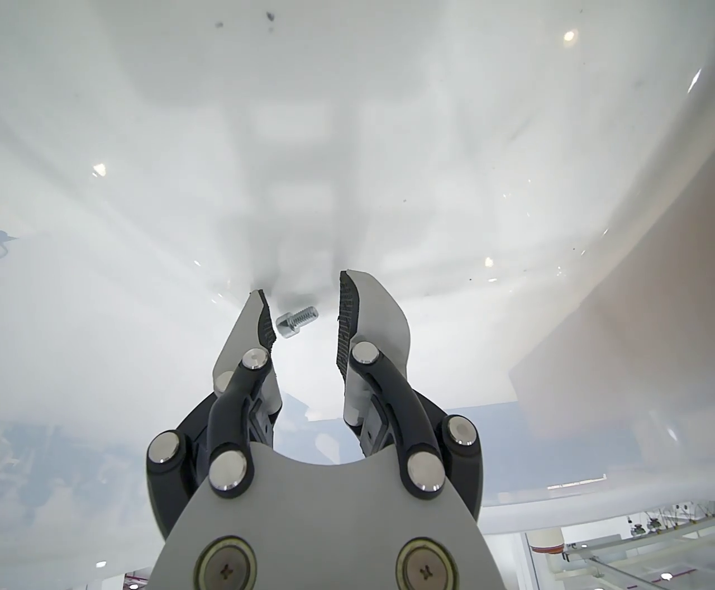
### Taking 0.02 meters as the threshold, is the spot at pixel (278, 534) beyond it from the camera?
Yes.

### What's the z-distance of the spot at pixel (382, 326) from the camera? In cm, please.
9.6 centimeters.

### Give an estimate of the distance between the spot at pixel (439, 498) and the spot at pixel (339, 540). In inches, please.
0.9 inches.

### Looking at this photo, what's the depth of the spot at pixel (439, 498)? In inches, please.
2.2 inches.

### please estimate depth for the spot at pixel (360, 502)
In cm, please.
5.5 centimeters.

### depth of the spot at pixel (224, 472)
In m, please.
0.057 meters.

